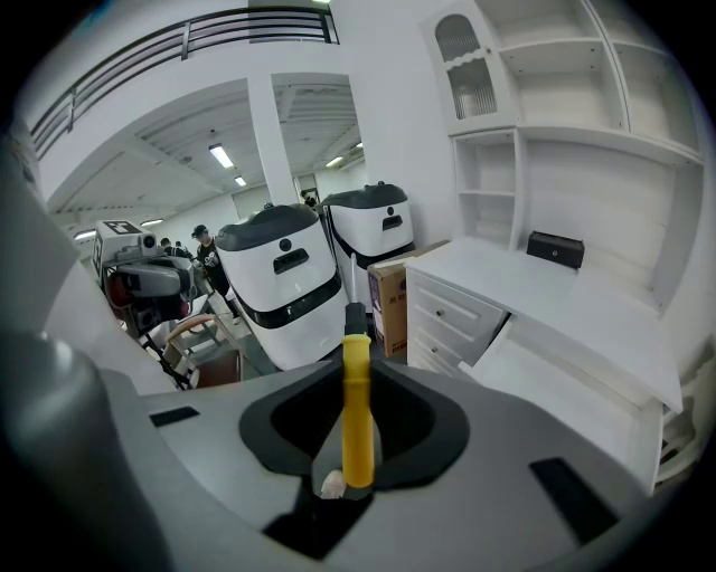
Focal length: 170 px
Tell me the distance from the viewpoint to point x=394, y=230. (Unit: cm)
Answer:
101.9 centimeters, roughly.
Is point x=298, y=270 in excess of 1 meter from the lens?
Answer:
No.
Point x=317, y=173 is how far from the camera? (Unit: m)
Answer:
Somewhere near 4.598 meters.
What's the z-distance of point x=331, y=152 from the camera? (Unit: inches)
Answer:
171.1 inches.
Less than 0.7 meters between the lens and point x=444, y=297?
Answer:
Yes.
